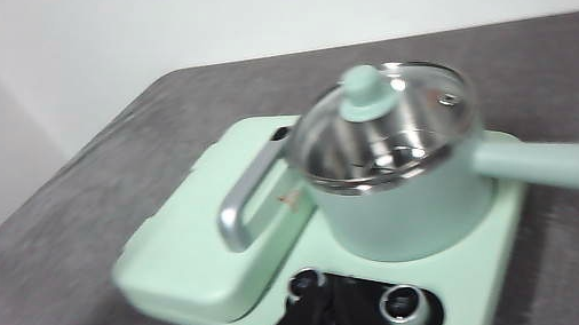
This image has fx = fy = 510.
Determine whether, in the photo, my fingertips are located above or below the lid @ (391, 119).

below

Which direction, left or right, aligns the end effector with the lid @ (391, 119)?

right

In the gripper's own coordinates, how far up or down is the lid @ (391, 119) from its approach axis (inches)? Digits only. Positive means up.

-1.3

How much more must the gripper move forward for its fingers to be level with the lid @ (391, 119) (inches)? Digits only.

11.2

